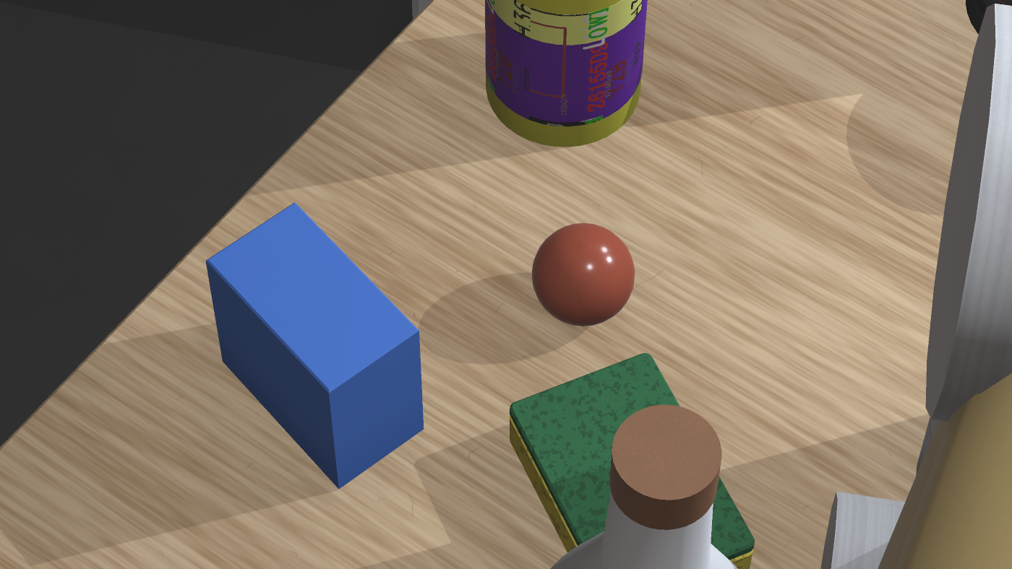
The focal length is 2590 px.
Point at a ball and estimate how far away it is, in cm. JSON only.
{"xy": [582, 274], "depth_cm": 105.3}
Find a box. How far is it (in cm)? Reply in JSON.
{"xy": [317, 344], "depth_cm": 99.0}
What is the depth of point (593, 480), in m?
1.013
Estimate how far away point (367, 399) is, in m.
1.004
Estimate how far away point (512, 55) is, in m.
1.098
